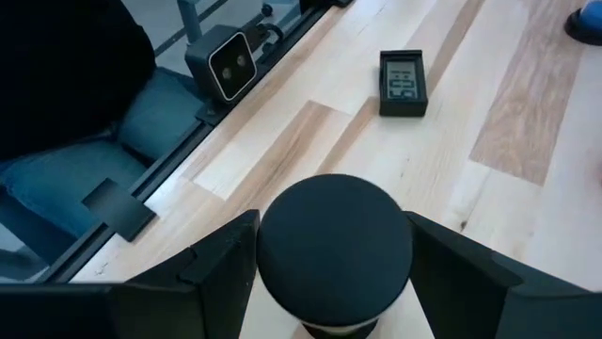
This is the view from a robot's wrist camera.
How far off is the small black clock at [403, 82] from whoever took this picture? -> Around 24.3 cm.
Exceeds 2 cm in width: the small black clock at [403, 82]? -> Yes.
